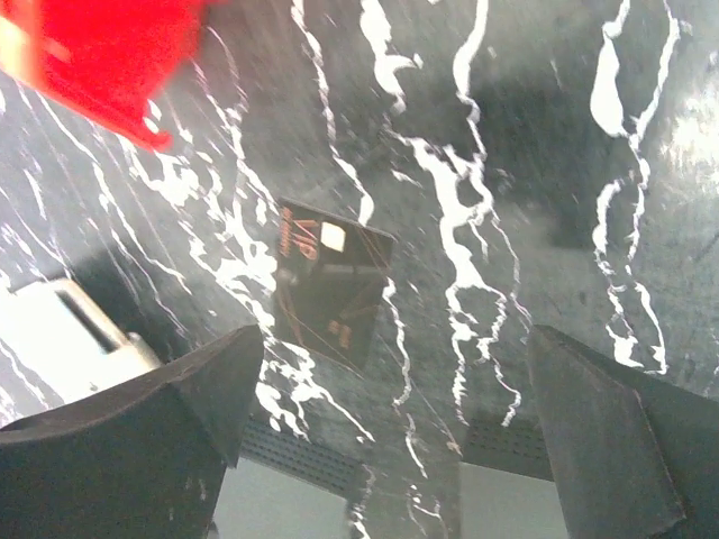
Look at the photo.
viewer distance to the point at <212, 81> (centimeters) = 19.0
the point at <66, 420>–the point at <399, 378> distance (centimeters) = 17.8
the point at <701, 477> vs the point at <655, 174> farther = point at <655, 174>
